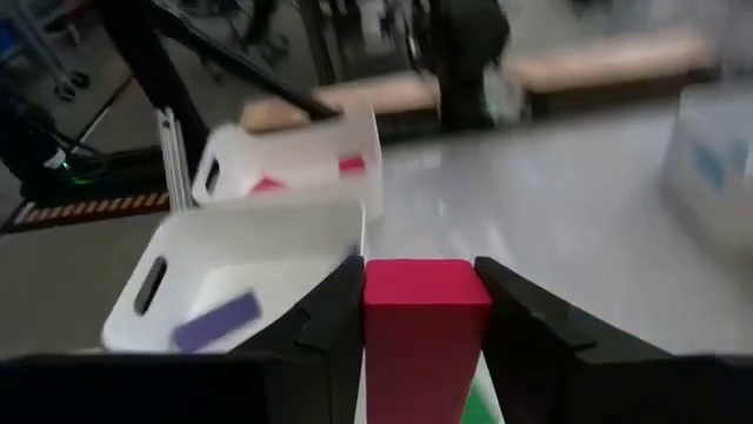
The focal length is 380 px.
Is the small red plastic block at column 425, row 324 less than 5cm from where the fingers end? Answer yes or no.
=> yes
